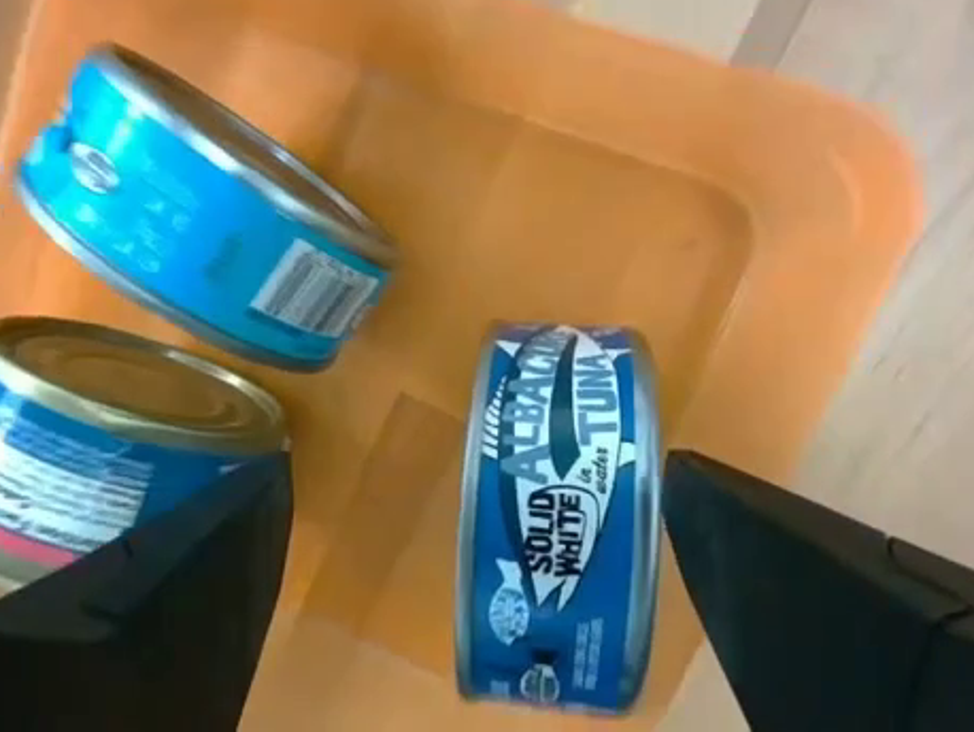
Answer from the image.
Straight-line range from the fingertips to the orange tray at x=753, y=203: 12.1 cm.
Along the camera's viewing axis, the pink-labelled can at x=84, y=445 is 14.4 cm out.
The pink-labelled can at x=84, y=445 is positioned to the gripper's left.
